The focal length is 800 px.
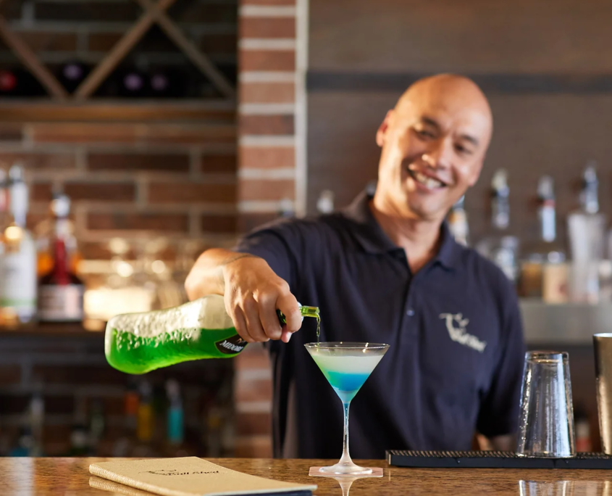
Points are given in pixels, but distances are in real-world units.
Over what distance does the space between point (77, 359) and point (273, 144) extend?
3.17 ft

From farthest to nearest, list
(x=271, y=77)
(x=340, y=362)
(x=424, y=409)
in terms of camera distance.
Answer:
(x=271, y=77)
(x=424, y=409)
(x=340, y=362)

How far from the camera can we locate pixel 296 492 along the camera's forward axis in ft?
3.14

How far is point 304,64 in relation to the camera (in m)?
2.42

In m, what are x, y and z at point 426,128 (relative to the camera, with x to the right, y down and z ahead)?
(0.27, -0.27, 1.79)

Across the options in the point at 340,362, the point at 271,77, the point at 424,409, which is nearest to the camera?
the point at 340,362

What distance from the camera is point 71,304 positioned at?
7.54 ft

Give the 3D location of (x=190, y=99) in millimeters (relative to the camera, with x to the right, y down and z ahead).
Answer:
(-344, -442, 2391)

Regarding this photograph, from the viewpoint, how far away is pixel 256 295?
3.60 feet

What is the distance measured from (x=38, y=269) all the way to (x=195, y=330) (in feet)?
4.50

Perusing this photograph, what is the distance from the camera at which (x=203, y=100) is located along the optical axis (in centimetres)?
237

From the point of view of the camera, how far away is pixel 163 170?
2.62 m

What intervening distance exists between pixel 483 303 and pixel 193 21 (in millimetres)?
1384

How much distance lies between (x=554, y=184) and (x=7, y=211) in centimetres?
170

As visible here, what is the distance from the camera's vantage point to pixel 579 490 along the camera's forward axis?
1038 mm

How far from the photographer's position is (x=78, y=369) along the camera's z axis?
2.59m

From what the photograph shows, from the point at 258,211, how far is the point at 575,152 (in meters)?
1.03

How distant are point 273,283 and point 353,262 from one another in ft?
2.13

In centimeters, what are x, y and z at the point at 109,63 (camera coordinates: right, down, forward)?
(-58, -55, 237)

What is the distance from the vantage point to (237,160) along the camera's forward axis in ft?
8.45

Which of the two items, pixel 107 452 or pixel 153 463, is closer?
pixel 153 463

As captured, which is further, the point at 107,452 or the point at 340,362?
the point at 107,452

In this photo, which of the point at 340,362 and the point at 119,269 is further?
the point at 119,269
